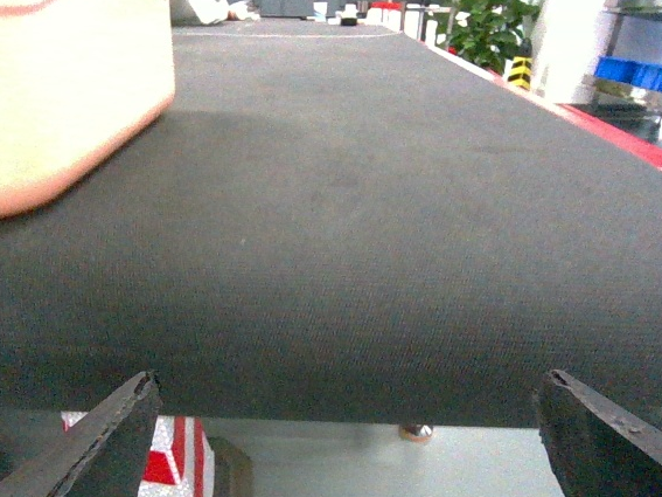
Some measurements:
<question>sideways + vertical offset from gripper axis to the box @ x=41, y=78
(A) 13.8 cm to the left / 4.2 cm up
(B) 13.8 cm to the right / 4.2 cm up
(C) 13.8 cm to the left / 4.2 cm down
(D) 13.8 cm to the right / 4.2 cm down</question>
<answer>(A) 13.8 cm to the left / 4.2 cm up</answer>
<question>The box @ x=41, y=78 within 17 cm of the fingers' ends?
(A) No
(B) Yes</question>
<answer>(A) No</answer>
